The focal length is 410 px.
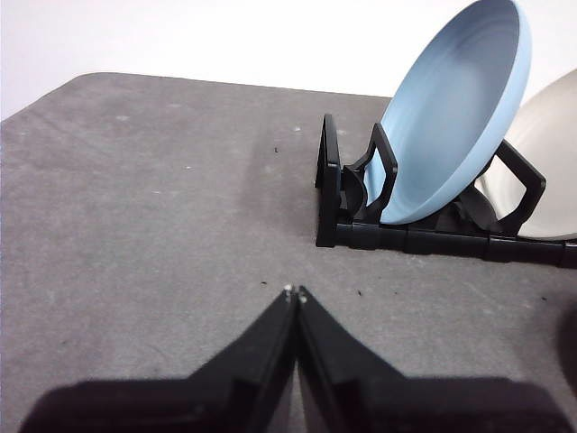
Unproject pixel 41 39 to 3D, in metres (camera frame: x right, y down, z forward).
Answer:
(-0.422, -0.297, 0.683)

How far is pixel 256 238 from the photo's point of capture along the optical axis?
1.148 ft

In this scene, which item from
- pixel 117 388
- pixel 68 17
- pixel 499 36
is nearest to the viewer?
pixel 117 388

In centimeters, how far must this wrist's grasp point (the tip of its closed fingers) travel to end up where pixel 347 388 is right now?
7.0

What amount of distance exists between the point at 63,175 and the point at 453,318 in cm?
37.7

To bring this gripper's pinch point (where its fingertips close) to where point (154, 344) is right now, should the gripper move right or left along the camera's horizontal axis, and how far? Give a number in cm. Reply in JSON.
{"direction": "left", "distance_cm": 8.5}

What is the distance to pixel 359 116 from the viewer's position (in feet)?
2.064

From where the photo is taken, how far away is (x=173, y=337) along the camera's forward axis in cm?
25.5

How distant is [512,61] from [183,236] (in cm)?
26.7

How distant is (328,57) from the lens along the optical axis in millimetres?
715

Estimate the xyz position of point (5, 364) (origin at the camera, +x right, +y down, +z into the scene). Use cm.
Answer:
(-16.2, 8.3, 23.0)

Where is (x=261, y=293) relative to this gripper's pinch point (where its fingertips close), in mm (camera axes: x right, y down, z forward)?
(-25, 28, 162)

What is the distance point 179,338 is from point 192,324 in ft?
0.043

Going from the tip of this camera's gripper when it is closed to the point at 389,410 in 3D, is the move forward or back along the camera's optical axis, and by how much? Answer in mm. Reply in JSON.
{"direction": "back", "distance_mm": 81}

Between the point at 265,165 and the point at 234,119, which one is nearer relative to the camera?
the point at 265,165

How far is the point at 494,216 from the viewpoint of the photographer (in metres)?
0.368

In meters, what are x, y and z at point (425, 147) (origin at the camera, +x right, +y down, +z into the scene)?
(0.113, -0.060, 0.355)

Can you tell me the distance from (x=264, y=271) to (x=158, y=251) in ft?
0.282

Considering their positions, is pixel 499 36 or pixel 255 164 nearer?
pixel 499 36

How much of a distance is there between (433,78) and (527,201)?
0.142 metres

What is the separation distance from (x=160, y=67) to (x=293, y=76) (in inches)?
9.11

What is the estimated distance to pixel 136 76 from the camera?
2.306ft

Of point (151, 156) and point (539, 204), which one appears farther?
point (151, 156)

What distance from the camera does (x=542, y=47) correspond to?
705 millimetres

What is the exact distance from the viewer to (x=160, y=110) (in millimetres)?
581

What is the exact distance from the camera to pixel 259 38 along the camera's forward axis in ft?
2.276

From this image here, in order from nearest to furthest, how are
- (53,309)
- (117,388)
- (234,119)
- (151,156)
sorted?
(117,388) → (53,309) → (151,156) → (234,119)
